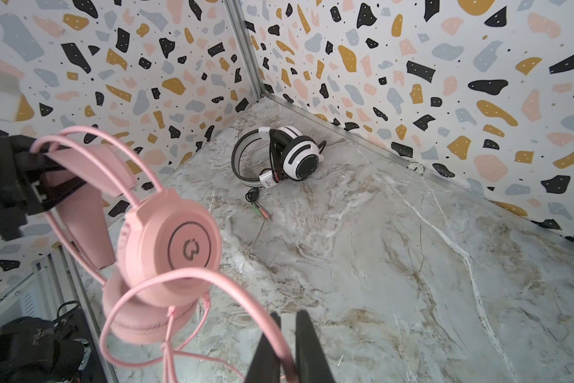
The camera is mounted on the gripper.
<question>Does the white-and-black over-ear headset located at 297,158 measure less than 80 millimeters from side to side?</question>
<answer>no</answer>
<question>Who's closer to the camera, the pink headset located at 172,242 or the white-and-black over-ear headset located at 297,158?</question>
<answer>Going with the pink headset.</answer>
<question>I'm wondering how far the pink headset located at 172,242 is from the white-and-black over-ear headset located at 297,158. (Unit: millimetres) Roughly is fine.</question>
<answer>It comes to 356 millimeters.</answer>
